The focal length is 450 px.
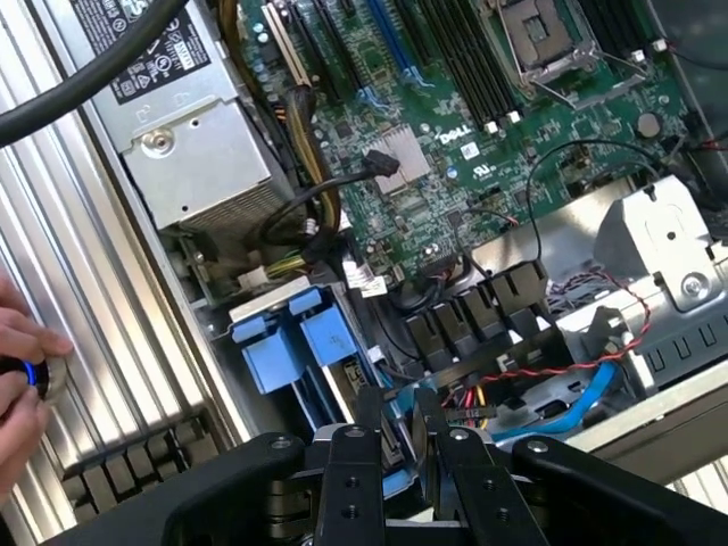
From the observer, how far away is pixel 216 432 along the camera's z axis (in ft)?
1.252

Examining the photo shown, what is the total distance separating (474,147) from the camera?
1.236 ft

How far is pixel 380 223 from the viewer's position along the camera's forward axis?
0.375 m

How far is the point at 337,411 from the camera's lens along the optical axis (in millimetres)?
275

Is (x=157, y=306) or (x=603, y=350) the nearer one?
(x=603, y=350)

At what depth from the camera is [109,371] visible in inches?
15.40

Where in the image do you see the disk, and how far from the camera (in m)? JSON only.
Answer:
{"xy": [273, 362], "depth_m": 0.233}

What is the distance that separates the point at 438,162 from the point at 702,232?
0.194 m

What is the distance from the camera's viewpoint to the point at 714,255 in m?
0.297

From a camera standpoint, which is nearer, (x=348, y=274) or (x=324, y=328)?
(x=324, y=328)

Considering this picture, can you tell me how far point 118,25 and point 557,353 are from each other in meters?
0.313

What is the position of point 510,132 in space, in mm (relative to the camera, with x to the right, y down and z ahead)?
(124, -123, 378)

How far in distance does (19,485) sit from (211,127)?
0.380 m

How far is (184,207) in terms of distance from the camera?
22.2cm

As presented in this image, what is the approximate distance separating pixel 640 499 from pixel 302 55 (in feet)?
1.244

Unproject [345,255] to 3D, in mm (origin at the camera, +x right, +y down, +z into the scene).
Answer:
(-13, -16, 321)

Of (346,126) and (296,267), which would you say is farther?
(346,126)

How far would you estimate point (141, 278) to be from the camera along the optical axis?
39.2 centimetres
